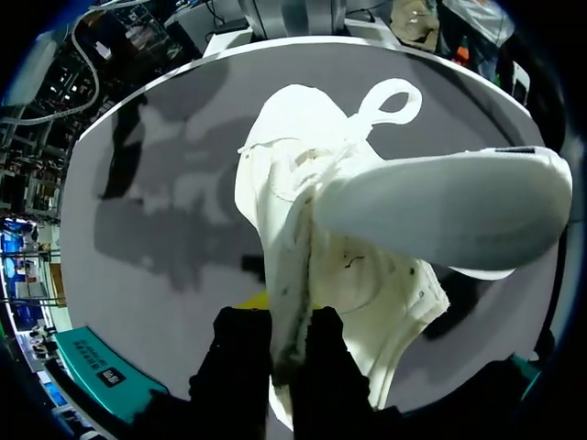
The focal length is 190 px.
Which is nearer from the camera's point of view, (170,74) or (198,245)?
(198,245)

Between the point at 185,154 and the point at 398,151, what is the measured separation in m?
0.271

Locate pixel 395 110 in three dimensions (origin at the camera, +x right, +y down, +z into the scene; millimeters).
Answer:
(140, -141, 193)

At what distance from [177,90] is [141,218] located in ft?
0.786

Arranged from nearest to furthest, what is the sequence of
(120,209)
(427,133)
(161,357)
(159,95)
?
(427,133)
(161,357)
(120,209)
(159,95)

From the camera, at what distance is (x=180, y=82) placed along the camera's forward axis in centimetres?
26.0

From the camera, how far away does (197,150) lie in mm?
227

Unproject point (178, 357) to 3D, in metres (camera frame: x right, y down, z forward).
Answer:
(-0.163, 0.207, 0.202)

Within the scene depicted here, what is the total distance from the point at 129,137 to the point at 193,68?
18.5 centimetres

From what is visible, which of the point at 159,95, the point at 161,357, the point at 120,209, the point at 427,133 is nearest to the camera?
the point at 427,133

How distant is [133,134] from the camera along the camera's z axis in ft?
0.864

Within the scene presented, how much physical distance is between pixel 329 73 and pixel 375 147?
132 mm

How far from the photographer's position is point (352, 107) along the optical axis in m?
0.202

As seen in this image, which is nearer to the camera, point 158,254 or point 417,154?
point 417,154

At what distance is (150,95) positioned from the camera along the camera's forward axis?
273 millimetres

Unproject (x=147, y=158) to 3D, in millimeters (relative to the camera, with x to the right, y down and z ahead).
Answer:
(-228, -100, 245)

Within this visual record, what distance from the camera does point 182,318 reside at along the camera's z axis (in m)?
0.206

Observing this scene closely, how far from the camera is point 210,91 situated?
0.240 metres

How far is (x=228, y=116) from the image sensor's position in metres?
0.226

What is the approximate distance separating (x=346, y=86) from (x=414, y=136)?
0.361ft

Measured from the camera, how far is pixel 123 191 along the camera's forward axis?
0.815 ft

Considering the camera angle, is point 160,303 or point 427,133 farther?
point 160,303

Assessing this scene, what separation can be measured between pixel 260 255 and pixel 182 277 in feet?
0.358
